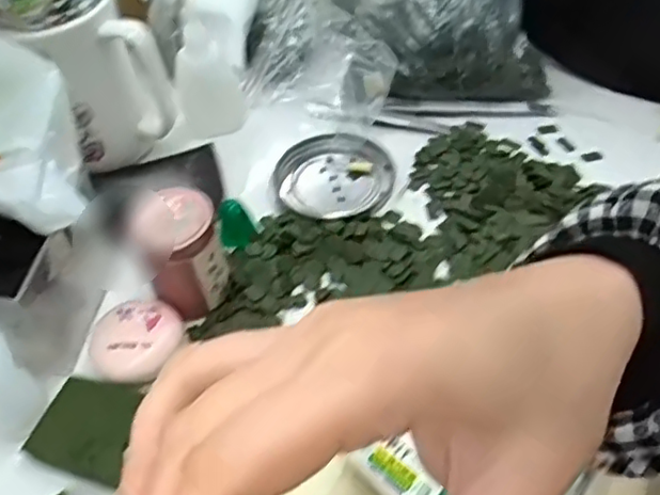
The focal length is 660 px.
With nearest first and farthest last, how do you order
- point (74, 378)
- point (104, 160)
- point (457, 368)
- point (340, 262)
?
1. point (457, 368)
2. point (74, 378)
3. point (340, 262)
4. point (104, 160)

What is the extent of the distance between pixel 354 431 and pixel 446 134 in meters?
0.351

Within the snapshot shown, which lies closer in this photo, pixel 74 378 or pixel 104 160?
pixel 74 378

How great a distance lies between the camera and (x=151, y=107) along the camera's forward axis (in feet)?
1.437

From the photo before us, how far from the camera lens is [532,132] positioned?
46.5cm

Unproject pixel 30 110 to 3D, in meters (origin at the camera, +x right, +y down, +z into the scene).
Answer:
(-0.138, -0.063, 0.305)

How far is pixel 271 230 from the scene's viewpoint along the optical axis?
0.424m

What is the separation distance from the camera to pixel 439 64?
468 mm

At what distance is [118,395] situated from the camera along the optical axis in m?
0.341

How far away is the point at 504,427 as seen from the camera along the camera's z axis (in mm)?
154

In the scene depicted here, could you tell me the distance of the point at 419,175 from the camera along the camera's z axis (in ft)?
1.456

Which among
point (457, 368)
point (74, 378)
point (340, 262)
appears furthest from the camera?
point (340, 262)

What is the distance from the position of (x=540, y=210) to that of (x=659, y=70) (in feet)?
0.515

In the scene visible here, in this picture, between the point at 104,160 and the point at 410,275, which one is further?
the point at 104,160

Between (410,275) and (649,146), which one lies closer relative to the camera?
(410,275)

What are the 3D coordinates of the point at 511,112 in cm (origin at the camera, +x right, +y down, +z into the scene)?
(13.0, -9.7, 47.7)

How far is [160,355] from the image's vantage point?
1.124ft

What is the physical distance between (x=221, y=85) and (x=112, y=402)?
0.774 feet

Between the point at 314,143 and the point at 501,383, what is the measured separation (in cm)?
33.2

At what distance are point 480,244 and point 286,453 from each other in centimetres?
27.2

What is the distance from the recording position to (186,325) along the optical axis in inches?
14.90

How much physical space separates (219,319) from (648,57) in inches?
13.55

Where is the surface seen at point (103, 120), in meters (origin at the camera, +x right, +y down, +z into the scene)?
(-0.147, -0.083, 0.430)
